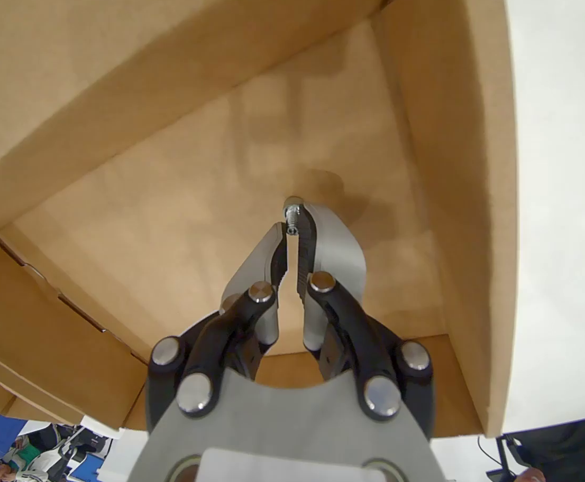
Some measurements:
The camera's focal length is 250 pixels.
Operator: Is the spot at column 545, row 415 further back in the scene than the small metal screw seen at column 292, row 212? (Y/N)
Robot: Y
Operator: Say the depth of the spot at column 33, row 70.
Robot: 0.050 m
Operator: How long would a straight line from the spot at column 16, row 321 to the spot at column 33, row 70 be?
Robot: 0.234 m
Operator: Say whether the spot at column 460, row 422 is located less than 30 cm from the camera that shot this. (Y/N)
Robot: Y
